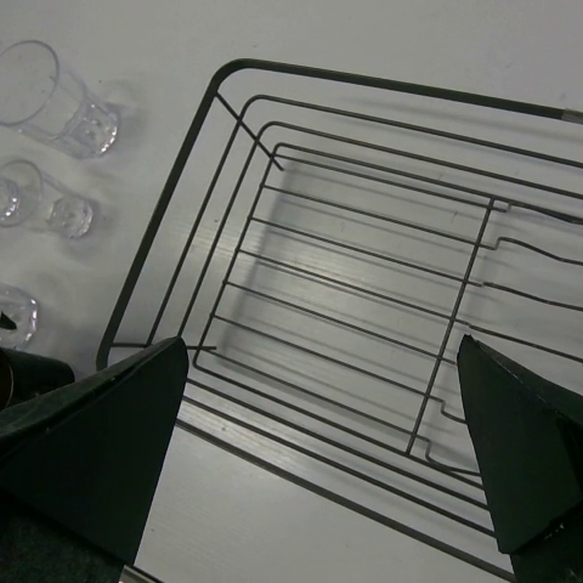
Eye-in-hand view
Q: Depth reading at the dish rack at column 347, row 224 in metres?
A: about 0.415 m
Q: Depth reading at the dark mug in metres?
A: about 0.379 m
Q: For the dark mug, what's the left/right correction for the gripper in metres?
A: 0.255 m left
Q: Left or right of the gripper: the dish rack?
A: right
